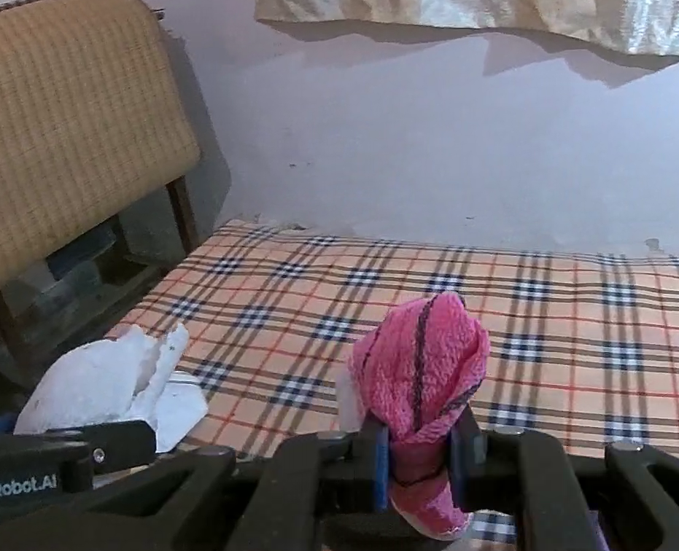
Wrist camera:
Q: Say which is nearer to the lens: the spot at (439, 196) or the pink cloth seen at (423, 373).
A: the pink cloth seen at (423, 373)
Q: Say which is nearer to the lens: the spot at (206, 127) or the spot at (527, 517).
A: the spot at (527, 517)
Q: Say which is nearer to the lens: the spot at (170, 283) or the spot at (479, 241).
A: the spot at (170, 283)
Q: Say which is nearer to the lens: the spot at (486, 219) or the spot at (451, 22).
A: the spot at (451, 22)
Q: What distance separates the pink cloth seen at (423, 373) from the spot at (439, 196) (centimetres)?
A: 103.7 cm
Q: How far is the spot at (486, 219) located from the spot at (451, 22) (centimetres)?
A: 41.3 cm
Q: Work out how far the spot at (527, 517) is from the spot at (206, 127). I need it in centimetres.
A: 132.0 cm
